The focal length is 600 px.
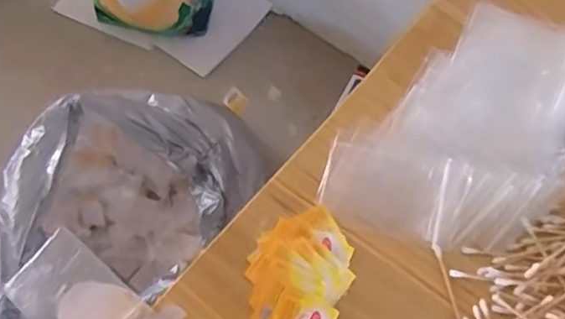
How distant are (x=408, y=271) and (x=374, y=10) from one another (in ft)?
3.462

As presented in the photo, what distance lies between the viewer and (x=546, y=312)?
0.477 meters

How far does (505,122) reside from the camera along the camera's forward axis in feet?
1.719

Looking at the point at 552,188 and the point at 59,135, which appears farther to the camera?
the point at 59,135

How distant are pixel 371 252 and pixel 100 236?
2.506ft

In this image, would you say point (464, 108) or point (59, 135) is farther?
point (59, 135)

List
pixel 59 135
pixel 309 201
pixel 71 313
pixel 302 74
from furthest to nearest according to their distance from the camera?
pixel 302 74, pixel 59 135, pixel 309 201, pixel 71 313

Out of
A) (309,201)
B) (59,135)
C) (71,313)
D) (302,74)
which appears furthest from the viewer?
(302,74)

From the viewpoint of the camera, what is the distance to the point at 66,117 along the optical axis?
1169mm

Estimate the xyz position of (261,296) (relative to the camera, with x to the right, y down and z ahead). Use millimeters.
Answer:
(-17, 107, 472)

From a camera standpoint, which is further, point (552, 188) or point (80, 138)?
point (80, 138)

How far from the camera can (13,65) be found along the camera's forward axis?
70.83 inches

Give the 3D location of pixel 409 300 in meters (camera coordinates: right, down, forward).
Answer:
(0.101, 0.114, 0.492)

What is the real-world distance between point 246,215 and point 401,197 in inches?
5.20

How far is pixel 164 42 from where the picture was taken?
1.579 m

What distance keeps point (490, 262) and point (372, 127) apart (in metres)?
0.148

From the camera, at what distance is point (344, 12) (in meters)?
1.454

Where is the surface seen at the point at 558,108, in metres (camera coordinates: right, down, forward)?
(0.233, -0.043, 0.529)

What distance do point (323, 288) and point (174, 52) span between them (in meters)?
1.214

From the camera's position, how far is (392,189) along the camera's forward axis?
52.5 cm

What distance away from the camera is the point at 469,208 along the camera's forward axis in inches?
19.91

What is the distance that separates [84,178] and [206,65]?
0.482 m

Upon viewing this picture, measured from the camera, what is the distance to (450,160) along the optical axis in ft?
1.698
